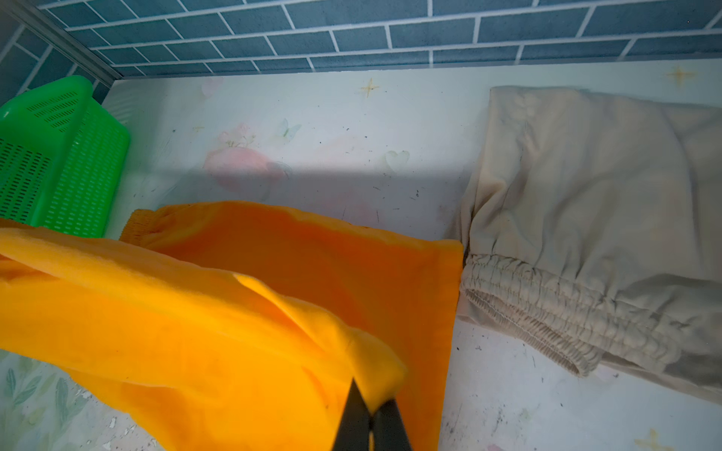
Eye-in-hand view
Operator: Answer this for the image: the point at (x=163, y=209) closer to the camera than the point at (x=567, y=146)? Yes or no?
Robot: no
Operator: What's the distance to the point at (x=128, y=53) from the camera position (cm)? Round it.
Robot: By my estimate, the point at (x=128, y=53) is 55 centimetres from the camera.
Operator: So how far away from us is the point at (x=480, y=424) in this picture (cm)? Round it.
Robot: Seen from the camera, the point at (x=480, y=424) lies at a depth of 25 centimetres.
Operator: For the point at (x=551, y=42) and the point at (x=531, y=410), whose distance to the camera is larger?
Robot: Of the two, the point at (x=551, y=42) and the point at (x=531, y=410), the farther is the point at (x=551, y=42).
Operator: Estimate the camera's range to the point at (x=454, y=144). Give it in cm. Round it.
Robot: The photo places the point at (x=454, y=144) at a depth of 34 centimetres.
